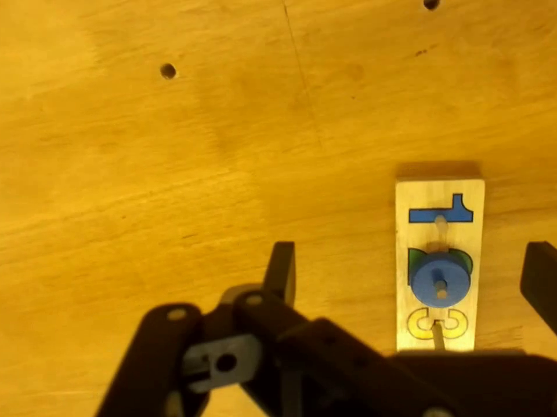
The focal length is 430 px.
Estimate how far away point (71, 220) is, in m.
0.309
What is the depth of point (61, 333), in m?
0.350
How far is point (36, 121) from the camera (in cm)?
28.3
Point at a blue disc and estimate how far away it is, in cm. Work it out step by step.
Pixel: (441, 274)
Edges: (418, 299), (459, 263)
Size in the image = sqrt((459 - 418)**2 + (299 - 263)**2) = 55 px
Real size ~ 3.7 cm
Depth = focal length * real size / size in the image = 430 * 3.7 / 55 = 28.9 cm
